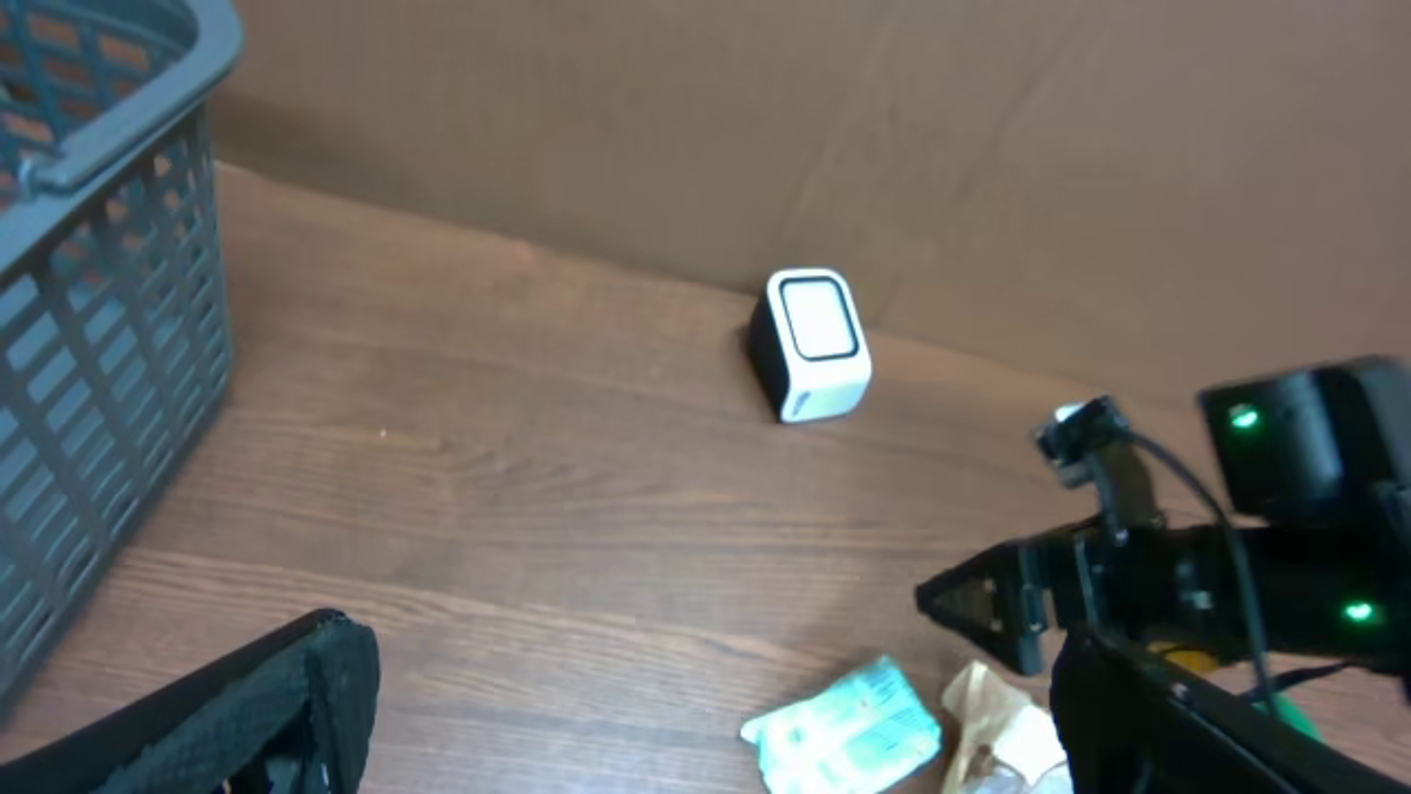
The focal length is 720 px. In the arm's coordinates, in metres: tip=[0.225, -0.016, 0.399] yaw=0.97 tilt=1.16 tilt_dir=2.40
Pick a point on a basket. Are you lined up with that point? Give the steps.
Basket: at (115, 329)
Spot straight below the gripper: below the image
Gap right in the image ≈ -0.228 m
Gap up in the image ≈ 0.210 m
Image right, in the arm's axes = (cos(yaw), sin(yaw)) = (cos(0.97), sin(0.97)) = (0.565, 0.825)
Image up, in the arm's axes = (-sin(yaw), cos(yaw)) = (-0.825, 0.565)
Move = gap right × image right + gap up × image up = -0.228 × (0.565, 0.825) + 0.210 × (-0.825, 0.565) = (-0.302, -0.069) m
New position = tip + move = (0.225, -0.016) + (-0.302, -0.069) = (-0.077, -0.085) m
Length of the move = √((-0.302)² + (-0.069)²) = 0.310 m
Lined up (within 0.02 m)? 0.310 ≥ 0.02, so no
